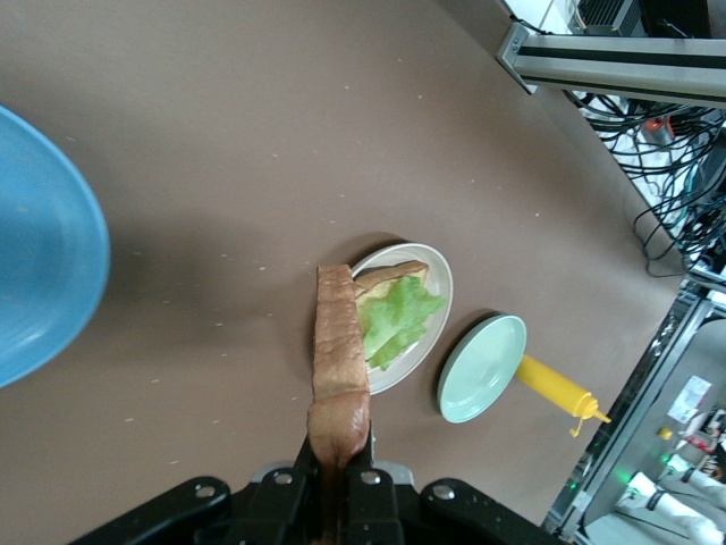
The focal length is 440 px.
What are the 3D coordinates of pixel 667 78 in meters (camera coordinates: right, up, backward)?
(0.258, 0.170, -0.374)

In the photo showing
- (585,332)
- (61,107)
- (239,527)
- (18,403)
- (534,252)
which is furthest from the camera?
(585,332)

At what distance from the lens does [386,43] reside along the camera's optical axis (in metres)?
0.382

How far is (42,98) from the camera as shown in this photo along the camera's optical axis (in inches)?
10.16

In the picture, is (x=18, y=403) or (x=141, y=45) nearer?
(x=141, y=45)

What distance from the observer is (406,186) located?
46.9 centimetres

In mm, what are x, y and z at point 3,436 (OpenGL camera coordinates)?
(-270, -118, -324)

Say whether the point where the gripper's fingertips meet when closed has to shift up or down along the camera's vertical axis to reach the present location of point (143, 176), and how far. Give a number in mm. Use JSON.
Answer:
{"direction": "up", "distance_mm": 134}

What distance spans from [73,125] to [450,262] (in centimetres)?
42.6

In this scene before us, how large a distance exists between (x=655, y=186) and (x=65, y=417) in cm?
102.7

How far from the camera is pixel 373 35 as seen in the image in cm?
37.2

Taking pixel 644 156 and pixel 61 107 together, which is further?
pixel 644 156

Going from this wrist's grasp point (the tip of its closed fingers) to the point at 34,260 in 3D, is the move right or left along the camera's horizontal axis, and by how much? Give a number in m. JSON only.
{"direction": "left", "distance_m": 0.204}

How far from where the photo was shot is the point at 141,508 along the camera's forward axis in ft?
0.341

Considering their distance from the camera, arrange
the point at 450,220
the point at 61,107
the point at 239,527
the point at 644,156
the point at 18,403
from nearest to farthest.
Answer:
the point at 239,527 < the point at 61,107 < the point at 18,403 < the point at 450,220 < the point at 644,156

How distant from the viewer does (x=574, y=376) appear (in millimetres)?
1079

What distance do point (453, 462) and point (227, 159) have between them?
719mm

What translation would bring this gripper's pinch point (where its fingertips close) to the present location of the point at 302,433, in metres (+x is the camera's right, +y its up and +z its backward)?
(-0.068, -0.126, -0.368)

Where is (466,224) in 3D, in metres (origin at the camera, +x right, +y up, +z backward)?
(0.127, 0.068, -0.558)

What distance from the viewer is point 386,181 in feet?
1.467

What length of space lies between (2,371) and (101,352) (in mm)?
65

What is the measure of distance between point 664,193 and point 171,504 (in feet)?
3.570

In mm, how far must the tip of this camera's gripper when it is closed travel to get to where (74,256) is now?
234

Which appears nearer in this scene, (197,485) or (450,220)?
(197,485)

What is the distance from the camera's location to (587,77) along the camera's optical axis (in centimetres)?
42.7

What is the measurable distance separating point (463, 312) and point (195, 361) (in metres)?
0.384

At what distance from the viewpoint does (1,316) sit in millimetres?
282
